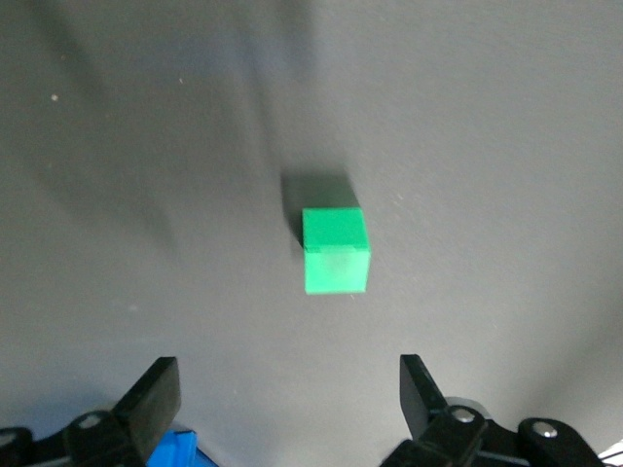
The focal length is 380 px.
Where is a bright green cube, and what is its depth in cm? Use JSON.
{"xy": [336, 243], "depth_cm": 19.9}
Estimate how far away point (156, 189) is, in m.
0.20
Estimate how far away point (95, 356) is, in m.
0.32
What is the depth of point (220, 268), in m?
0.25
